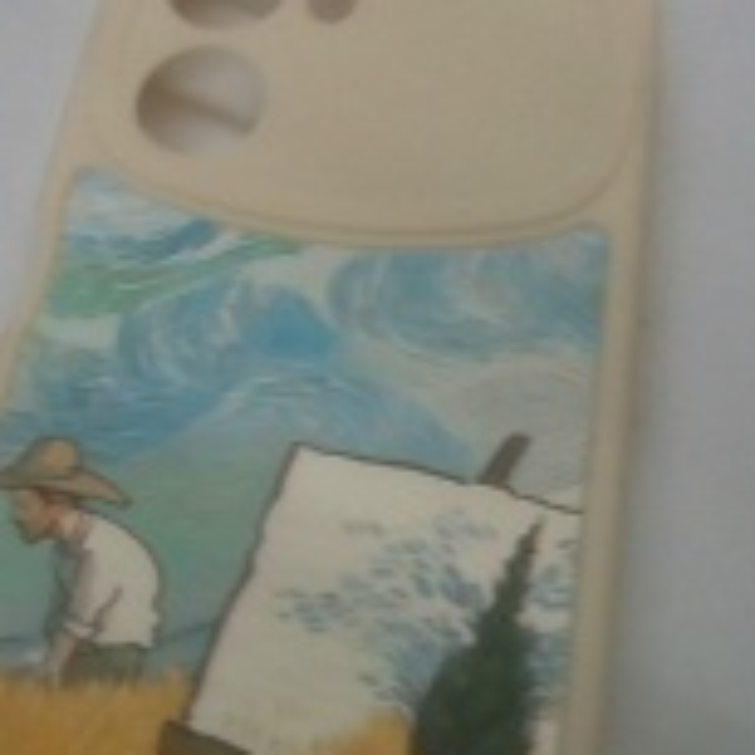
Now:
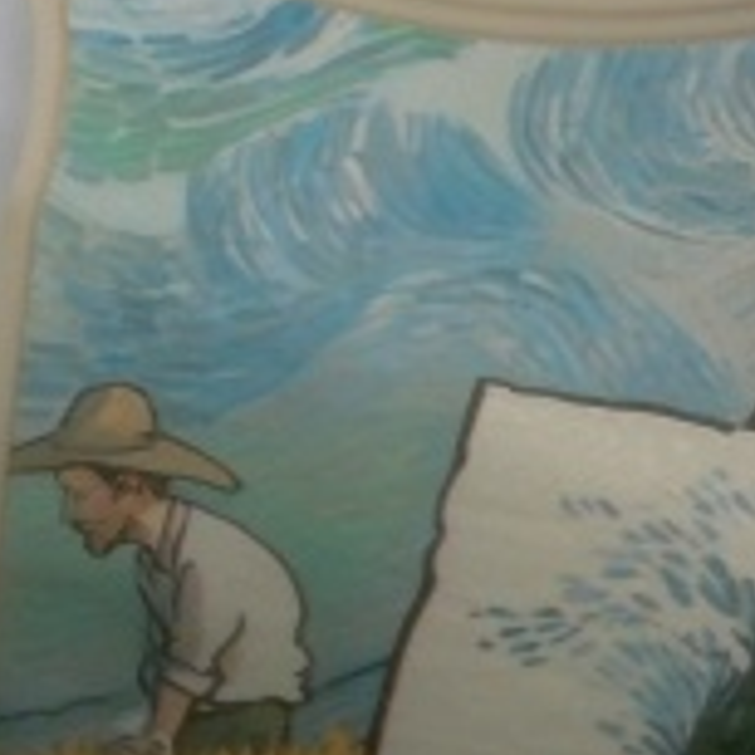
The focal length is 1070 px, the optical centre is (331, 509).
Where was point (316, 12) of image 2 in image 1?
[213, 226]
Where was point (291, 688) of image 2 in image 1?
[146, 638]
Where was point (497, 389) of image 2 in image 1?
[306, 450]
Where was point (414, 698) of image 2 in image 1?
[228, 645]
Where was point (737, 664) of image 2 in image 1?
[464, 641]
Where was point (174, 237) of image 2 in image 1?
[107, 351]
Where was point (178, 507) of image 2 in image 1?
[86, 515]
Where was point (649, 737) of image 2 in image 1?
[397, 688]
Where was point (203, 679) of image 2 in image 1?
[87, 628]
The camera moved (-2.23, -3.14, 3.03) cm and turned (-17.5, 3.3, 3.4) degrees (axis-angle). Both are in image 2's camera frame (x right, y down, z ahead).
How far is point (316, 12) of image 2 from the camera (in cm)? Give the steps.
In image 1: (213, 226)
Lens distortion: small
With the camera's turn undone = (213, 226) rotated by (17.5, -3.3, -3.4) degrees = (98, -161)
Parallax in x = 98 - 316 = -218 px
Pixels from centre = 98 - 331 = -233 px
Depth = (focal length × move right - pixels from centre × move ahead) / parallax = (1070 × (-2.23) - (-233) × 3.03) / (-218) = (-2386.1 - (-705.99)) / (-218) = -1680.11 / (-218) = 7.7 cm
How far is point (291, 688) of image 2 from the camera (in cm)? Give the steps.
In image 1: (146, 638)
Lens distortion: small
With the camera's turn undone = (146, 638) rotated by (17.5, -3.3, -3.4) degrees = (78, 321)
Parallax in y = 321 - 688 = -367 px
Pixels from centre = 321 - 509 = -188 px
Depth = (focal length × move down - pixels from centre × move ahead) / parallax = (1070 × (-3.14) - (-188) × 3.03) / (-367) = (-3359.8 - (-569.64)) / (-367) = -2790.16 / (-367) = 7.6 cm
